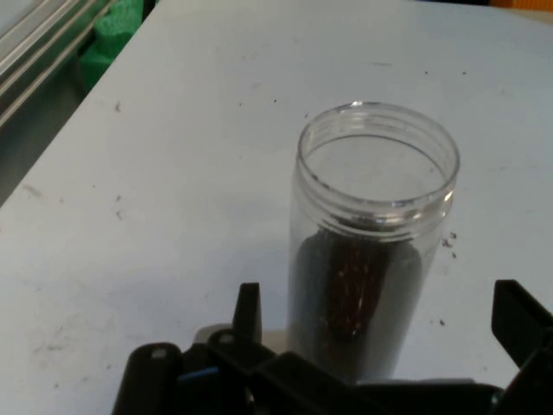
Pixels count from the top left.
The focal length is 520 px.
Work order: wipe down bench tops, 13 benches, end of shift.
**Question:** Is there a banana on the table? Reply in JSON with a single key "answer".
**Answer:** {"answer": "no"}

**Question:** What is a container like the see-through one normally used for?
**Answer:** Storing things

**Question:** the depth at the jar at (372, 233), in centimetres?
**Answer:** 19.3 cm

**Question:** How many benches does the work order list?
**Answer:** The work order lists 13 benches.

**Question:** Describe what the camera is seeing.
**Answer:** A clear, open-topped container with something dark brown inside stands on a white surface scattered with small dark specks. Black gripper parts reach in along the bottom edge of the view. Something green and some metallic bars are visible at the top left.

